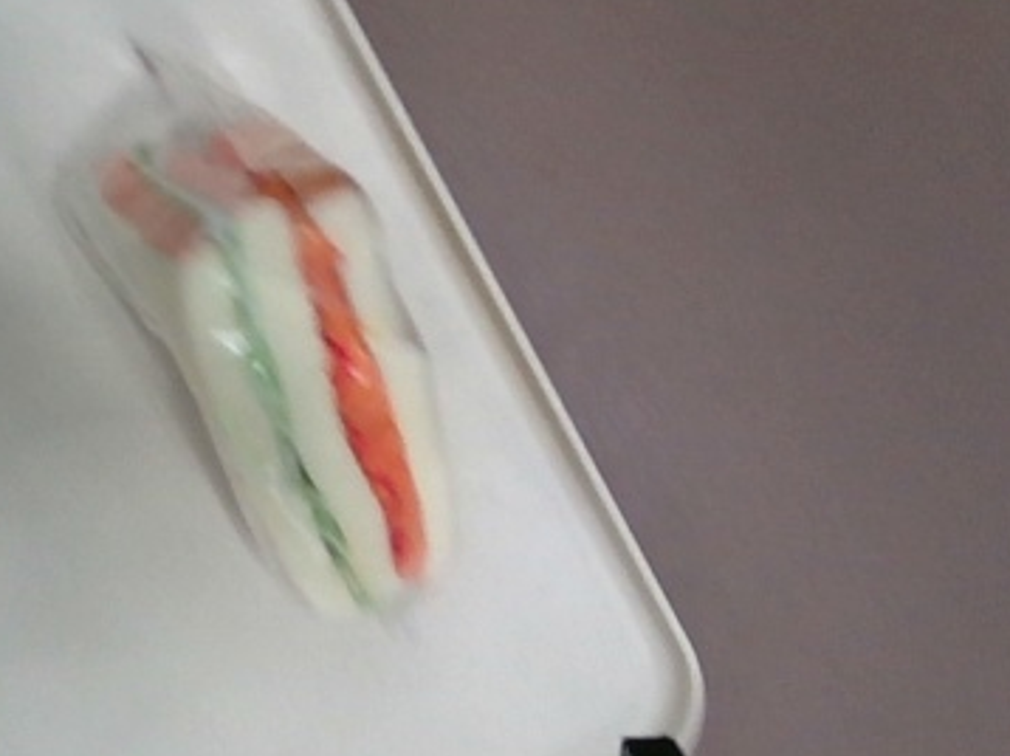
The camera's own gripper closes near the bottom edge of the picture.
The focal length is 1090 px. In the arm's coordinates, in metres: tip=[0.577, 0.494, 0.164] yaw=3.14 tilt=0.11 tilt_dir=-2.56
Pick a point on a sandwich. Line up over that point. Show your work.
Sandwich: pixel (280, 407)
Going straight down, the gripper lands at: (303, 547)
Offset right in the image ~ -0.005 m
Offset up in the image ~ 0.039 m
Image right, in the arm's axes = (cos(yaw), sin(yaw)) = (cos(3.14), sin(3.14)) = (-1.000, 0.002)
Image up, in the arm's axes = (-sin(yaw), cos(yaw)) = (-0.002, -1.000)
Move = offset right * image right + offset up * image up = -0.005 * (-1.000, 0.002) + 0.039 * (-0.002, -1.000) = (0.005, -0.039) m
Goal = tip + move = (0.577, 0.494) + (0.005, -0.039) = (0.582, 0.455) m
Distance to move = sqrt(0.005**2 + (-0.039)**2) = 0.039 m
Lined up to begin with (within 0.02 m)? 0.039 >= 0.02, so no
